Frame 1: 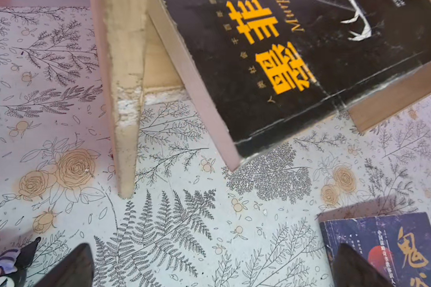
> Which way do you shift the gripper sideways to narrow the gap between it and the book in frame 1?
Right
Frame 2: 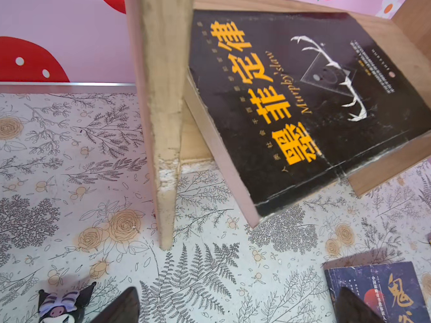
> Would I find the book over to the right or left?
Right
